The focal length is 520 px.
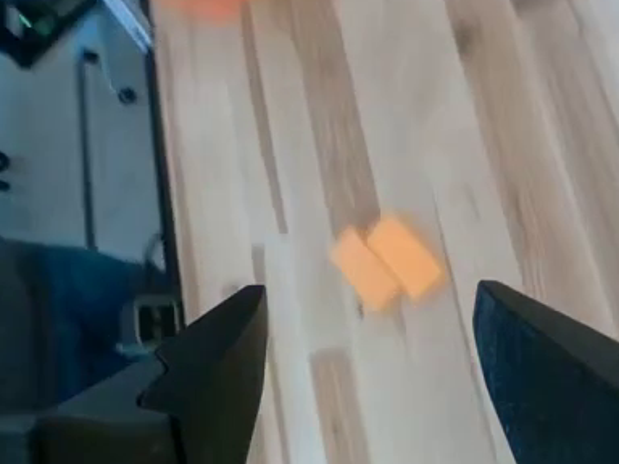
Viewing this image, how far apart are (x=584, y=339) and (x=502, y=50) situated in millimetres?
319

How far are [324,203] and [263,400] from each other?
0.569ft

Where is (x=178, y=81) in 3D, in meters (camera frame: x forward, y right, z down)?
(0.564, -0.142, -0.163)

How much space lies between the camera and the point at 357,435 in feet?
1.274

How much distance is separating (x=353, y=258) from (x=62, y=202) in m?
2.339

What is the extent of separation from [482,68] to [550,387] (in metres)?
0.323

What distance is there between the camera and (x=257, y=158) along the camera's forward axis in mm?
479

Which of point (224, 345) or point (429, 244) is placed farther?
point (429, 244)

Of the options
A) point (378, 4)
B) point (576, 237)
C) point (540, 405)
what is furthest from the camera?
point (378, 4)

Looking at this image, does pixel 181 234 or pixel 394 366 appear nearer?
pixel 394 366

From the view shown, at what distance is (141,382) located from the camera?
0.218ft

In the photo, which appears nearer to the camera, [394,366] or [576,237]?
[576,237]

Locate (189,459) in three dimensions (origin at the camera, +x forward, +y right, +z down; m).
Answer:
(0.065, -0.015, 0.028)

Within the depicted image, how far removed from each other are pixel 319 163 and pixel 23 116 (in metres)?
2.774

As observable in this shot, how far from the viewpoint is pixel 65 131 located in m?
2.466

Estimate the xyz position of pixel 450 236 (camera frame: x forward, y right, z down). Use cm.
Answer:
(36.0, 9.8, 0.3)

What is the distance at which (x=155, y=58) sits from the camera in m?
0.594

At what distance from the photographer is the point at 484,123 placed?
1.155 ft

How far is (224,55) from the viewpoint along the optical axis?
20.59 inches

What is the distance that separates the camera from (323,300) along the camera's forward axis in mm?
419

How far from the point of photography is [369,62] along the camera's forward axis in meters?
0.415

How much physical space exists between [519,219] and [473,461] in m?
0.158

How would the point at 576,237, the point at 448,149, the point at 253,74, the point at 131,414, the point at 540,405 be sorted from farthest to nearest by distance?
the point at 253,74, the point at 448,149, the point at 576,237, the point at 540,405, the point at 131,414
